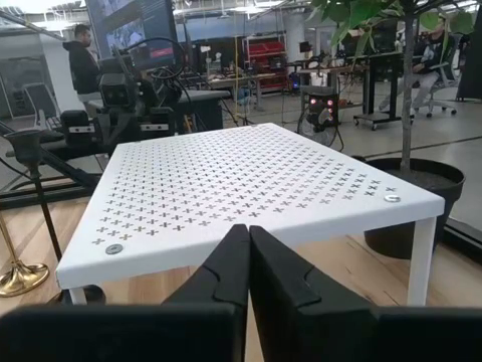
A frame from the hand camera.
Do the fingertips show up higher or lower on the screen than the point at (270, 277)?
Higher.

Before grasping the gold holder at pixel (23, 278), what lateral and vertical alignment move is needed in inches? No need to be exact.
Left by 11 inches, then down by 8 inches.

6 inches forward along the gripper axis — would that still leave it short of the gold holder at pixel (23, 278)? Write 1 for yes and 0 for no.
1

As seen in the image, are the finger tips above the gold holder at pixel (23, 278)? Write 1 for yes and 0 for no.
1.

